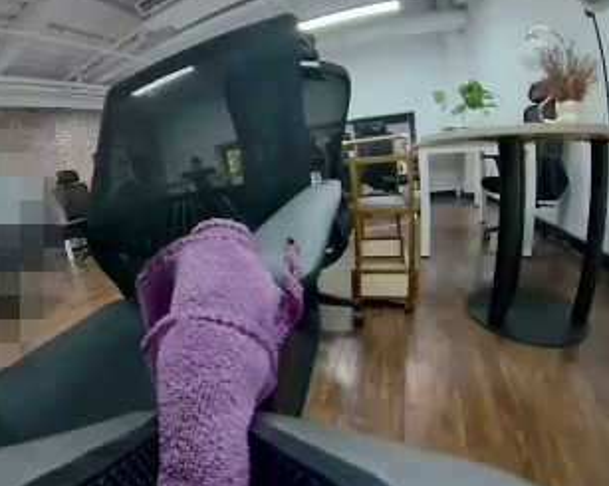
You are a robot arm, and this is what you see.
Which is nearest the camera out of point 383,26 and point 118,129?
point 118,129
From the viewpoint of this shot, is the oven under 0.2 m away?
Can't see any oven
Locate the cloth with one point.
205,441
